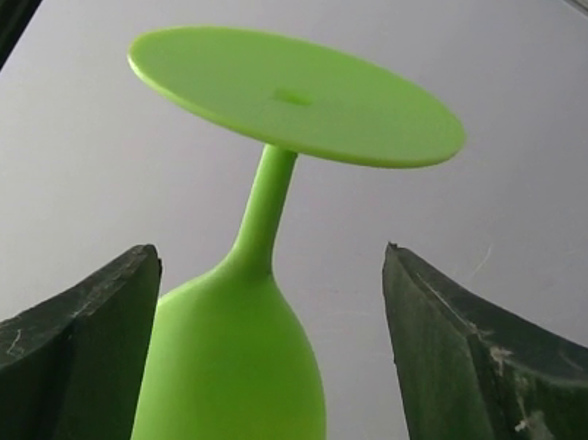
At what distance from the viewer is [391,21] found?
653 mm

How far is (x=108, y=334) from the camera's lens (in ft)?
0.354

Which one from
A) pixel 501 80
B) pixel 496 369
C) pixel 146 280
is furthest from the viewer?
pixel 501 80

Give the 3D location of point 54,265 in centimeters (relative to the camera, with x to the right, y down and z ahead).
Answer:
(-30.8, 5.9, 73.2)

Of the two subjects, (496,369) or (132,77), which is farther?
(132,77)

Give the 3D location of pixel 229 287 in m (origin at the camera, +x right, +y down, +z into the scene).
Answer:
(-0.018, 0.019, 0.160)

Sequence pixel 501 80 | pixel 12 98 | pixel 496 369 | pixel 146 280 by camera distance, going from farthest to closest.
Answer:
pixel 12 98
pixel 501 80
pixel 146 280
pixel 496 369

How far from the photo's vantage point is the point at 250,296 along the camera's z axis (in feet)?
0.526

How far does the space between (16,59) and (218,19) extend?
0.859ft

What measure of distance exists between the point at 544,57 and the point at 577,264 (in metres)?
0.242

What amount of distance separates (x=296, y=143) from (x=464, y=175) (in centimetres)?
60.6

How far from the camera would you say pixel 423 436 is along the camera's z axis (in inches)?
4.52

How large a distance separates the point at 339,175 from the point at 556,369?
622 millimetres

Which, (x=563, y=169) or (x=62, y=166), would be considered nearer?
(x=563, y=169)

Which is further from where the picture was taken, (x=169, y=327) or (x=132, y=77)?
(x=132, y=77)

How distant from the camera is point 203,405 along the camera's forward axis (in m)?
0.150

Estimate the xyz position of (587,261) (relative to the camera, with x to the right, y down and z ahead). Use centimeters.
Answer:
(34.0, 4.8, 67.4)

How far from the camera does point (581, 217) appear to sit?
667mm

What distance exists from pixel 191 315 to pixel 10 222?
2.177 feet

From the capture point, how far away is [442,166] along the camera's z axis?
67.6 cm

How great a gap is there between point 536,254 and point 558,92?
188 mm

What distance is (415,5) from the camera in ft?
2.125

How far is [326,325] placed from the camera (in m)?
0.720
